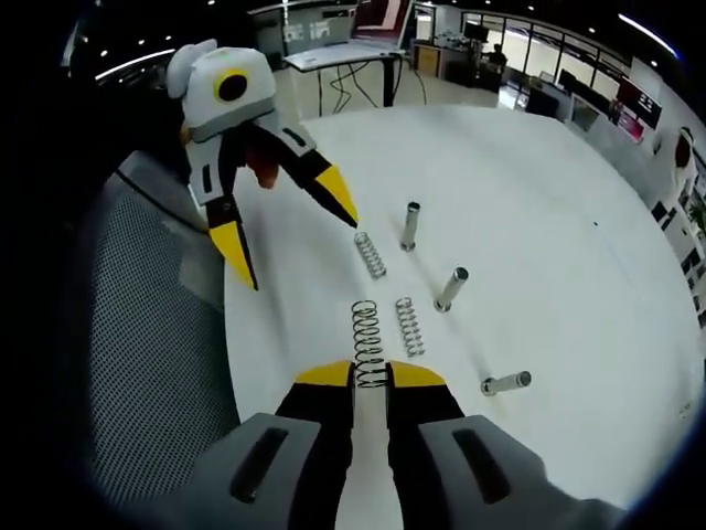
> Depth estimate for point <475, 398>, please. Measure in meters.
0.156 m.
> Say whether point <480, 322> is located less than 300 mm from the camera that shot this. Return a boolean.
True
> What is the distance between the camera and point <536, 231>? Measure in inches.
10.1 in.
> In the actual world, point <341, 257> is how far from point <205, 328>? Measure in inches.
6.7 in.
